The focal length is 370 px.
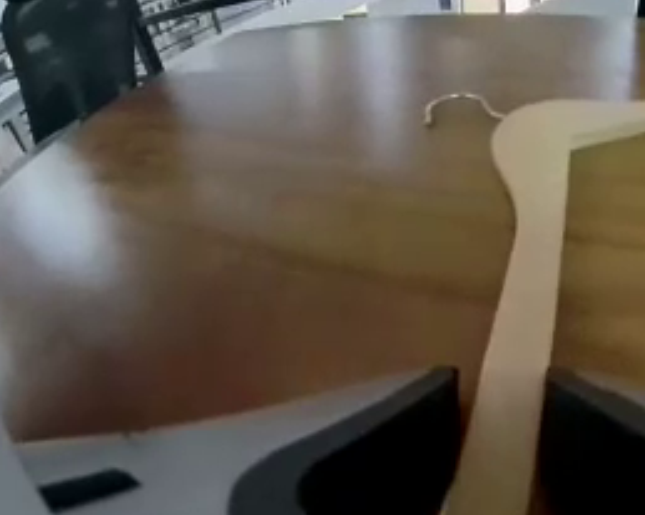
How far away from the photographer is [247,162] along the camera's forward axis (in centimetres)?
26.8

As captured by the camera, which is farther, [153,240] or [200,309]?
[153,240]

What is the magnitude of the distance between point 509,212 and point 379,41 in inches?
13.62

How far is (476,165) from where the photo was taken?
180mm

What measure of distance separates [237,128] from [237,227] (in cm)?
13.8

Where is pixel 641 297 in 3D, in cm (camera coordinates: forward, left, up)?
(9.9, -10.6, -1.9)

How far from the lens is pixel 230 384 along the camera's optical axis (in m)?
0.15

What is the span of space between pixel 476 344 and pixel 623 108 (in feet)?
0.57

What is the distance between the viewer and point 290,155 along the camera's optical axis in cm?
25.6

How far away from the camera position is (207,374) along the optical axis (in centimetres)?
15.7

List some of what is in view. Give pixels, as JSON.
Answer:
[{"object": "hanger", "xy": [526, 274]}]

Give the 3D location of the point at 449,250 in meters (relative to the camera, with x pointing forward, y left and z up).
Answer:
(0.149, -0.051, 0.002)

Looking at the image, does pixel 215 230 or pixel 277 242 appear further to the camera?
pixel 215 230

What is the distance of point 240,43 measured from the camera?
595 millimetres

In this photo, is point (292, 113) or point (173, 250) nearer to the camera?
point (173, 250)

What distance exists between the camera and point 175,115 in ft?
1.33

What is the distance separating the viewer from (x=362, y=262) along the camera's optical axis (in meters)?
0.17

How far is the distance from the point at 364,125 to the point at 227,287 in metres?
0.14
